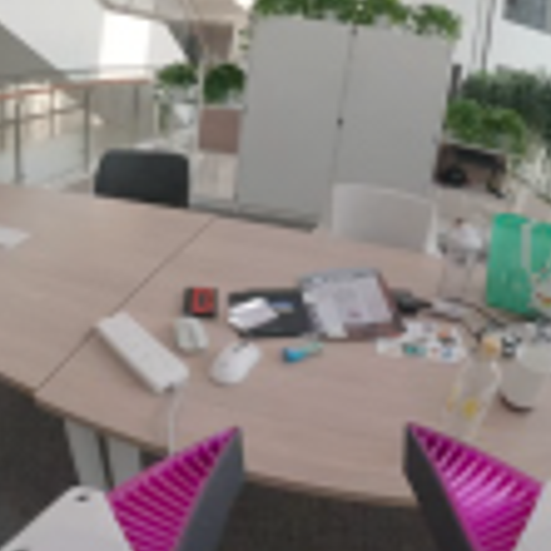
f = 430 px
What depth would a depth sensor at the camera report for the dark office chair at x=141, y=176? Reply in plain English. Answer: Looking through the camera, the dark office chair at x=141, y=176 is about 6.3 ft away.
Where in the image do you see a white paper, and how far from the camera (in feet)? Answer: x=260, y=315, 3.1 ft
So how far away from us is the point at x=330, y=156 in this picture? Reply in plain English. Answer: The camera sees the point at x=330, y=156 at a depth of 11.1 ft.
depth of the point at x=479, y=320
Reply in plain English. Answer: The point at x=479, y=320 lies at roughly 3.4 ft from the camera.
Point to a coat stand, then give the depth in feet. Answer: There isn't a coat stand in this view.
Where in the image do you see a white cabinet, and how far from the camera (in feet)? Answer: x=335, y=111, 10.6 ft
